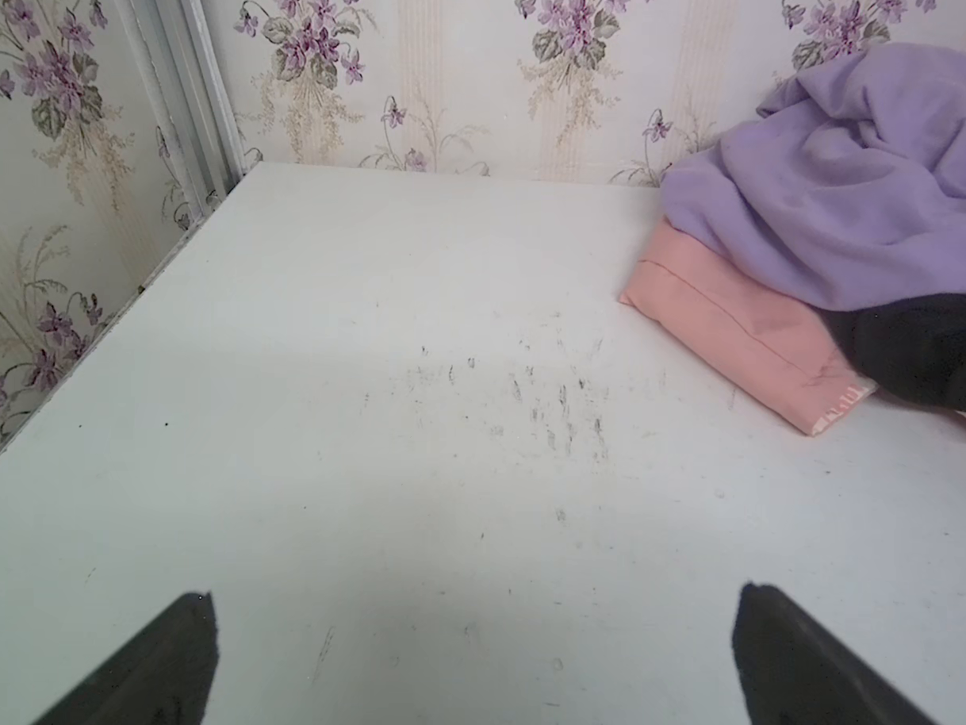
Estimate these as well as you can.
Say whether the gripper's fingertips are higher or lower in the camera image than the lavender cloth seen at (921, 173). Lower
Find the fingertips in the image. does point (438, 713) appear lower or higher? Lower
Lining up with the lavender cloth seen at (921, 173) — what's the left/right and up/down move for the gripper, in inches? 9.6in right; 0.8in up
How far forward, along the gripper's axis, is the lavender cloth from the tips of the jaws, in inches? Roughly 9.0in
